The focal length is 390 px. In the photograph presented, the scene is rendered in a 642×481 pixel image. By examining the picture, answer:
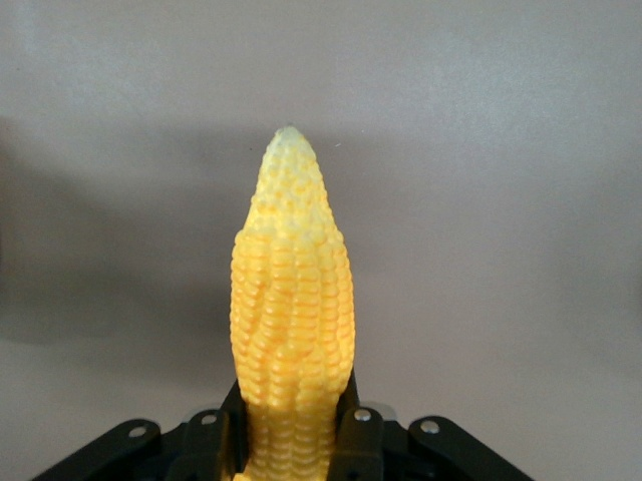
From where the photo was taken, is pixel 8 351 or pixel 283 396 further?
pixel 8 351

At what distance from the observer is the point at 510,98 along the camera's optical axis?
1.034 ft

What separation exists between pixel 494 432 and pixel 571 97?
333 millimetres

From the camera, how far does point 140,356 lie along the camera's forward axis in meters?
0.447

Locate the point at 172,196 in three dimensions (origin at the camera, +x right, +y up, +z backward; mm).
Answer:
(-151, 45, -385)

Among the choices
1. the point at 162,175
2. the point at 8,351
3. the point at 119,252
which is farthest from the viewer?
the point at 8,351

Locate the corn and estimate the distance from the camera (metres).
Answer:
(290, 290), 0.115 metres

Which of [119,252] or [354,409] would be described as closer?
[354,409]

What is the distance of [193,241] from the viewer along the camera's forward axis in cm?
39.5

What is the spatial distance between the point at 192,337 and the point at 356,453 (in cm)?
37.4

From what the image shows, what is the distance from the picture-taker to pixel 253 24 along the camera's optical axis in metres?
0.328

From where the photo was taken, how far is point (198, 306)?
416mm

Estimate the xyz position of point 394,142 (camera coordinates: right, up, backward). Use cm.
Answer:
(6.2, 8.7, -33.9)

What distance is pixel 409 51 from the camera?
0.317 metres

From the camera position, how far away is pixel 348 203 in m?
0.360

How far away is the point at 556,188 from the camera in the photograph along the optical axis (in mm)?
329

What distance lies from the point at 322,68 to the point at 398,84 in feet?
0.217

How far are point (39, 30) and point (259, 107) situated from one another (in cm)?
21.9
